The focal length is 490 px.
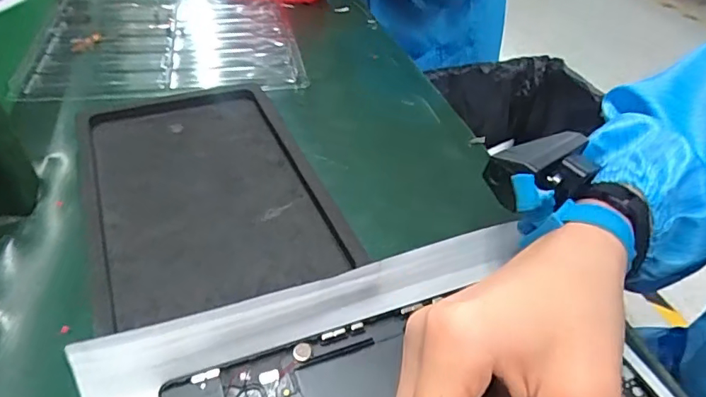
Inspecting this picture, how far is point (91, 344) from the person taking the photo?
0.737ft

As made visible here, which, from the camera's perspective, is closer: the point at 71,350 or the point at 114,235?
the point at 71,350

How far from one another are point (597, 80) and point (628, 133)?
2450 millimetres

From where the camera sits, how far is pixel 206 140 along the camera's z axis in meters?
0.398

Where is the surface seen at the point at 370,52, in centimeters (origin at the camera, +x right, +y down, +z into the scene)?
(1.9, -16.3, 54.3)

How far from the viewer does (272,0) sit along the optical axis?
62.4 centimetres

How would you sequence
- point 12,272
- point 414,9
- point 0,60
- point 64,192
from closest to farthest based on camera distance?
point 12,272, point 64,192, point 0,60, point 414,9

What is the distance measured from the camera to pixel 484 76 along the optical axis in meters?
0.821

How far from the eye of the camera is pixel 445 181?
1.264 feet

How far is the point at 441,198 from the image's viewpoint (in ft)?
1.216

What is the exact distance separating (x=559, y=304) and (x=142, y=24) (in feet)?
1.782

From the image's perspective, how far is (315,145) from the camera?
40.8 cm

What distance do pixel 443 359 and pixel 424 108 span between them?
0.317 meters

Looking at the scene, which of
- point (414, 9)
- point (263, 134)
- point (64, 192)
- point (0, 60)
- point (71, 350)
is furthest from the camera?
point (414, 9)

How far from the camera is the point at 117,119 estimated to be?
1.333 ft

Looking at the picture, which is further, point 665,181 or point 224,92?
point 224,92

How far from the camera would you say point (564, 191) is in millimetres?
282

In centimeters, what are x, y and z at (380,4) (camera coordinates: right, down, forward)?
(4.5, -31.4, 78.8)

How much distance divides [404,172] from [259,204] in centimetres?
12.4

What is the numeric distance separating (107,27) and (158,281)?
38.1 cm

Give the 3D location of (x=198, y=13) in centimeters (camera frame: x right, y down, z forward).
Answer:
(-18.8, -22.6, 58.5)

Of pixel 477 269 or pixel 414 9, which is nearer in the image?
pixel 477 269

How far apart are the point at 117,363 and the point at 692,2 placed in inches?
100.81
